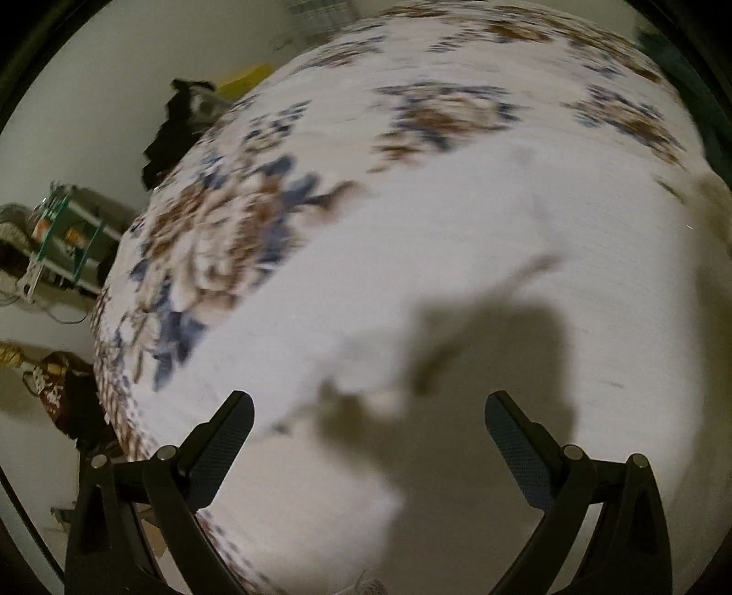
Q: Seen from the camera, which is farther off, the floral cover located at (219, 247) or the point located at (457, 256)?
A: the floral cover
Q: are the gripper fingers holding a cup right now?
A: No, there's no cup between the gripper fingers.
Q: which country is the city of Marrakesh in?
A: Marrakesh is in Morocco.
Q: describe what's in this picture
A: A black two-fingered gripper is over a pale surface with a blue and brown floral pattern and blurry whitish fabric on it, with a cluttered floor off to the left.
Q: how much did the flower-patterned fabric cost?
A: I can't tell its price from the photo.
